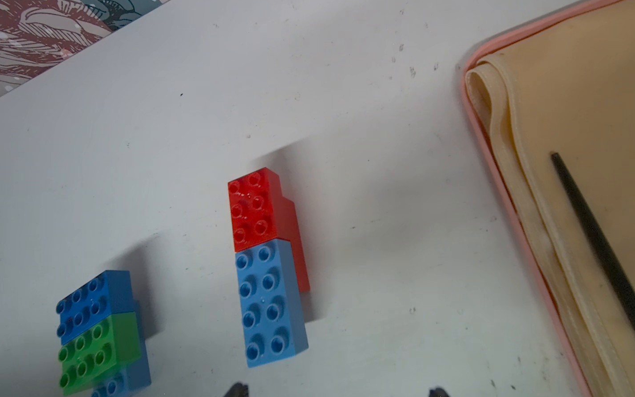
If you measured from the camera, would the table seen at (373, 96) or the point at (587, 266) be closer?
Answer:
the point at (587, 266)
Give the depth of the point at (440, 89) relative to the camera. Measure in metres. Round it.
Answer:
0.22 meters
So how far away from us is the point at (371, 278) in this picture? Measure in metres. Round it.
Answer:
0.21 meters
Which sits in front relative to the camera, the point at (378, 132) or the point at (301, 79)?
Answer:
the point at (378, 132)
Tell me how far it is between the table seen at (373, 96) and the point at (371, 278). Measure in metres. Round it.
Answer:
0.13 meters
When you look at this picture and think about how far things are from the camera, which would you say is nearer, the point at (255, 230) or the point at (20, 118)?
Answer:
the point at (255, 230)
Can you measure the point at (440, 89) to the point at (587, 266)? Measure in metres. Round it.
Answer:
0.14 meters
